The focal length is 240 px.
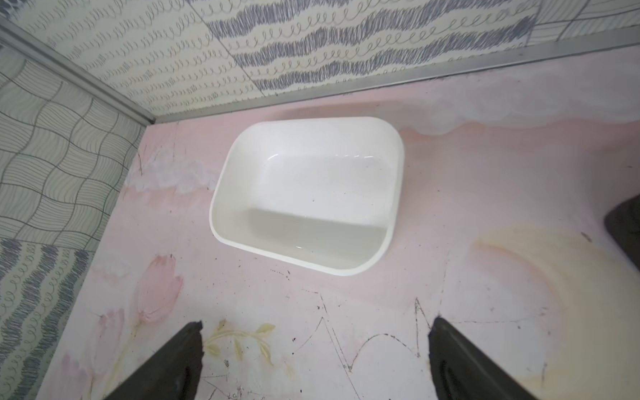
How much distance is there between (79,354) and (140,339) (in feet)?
0.563

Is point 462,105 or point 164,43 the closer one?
point 462,105

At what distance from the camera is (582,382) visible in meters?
0.198

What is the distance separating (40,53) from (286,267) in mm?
631

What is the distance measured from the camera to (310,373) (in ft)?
0.895

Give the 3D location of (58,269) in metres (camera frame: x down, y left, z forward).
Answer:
(0.142, 0.572, 0.508)

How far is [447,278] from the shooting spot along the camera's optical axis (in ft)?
0.830

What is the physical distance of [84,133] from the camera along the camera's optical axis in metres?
0.530

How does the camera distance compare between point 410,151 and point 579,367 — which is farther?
point 410,151

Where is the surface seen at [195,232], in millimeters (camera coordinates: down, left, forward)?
(53, 220, 420)

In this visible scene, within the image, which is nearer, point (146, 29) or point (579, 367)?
point (579, 367)

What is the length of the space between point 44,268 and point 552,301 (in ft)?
2.722

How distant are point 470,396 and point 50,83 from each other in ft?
2.577

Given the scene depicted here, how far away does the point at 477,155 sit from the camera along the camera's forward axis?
280mm

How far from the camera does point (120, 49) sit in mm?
432

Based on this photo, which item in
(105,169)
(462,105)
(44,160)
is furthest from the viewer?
(105,169)

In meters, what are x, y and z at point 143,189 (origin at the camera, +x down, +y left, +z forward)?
(-0.022, 0.403, 0.535)

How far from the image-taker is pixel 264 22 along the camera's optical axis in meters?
0.340

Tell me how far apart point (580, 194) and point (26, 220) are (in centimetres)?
86.6

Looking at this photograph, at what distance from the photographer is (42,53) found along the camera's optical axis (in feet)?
1.489

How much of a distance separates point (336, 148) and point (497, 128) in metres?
0.192

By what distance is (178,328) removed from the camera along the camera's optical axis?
36.9 centimetres

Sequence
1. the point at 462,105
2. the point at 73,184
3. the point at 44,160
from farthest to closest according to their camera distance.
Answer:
1. the point at 73,184
2. the point at 44,160
3. the point at 462,105
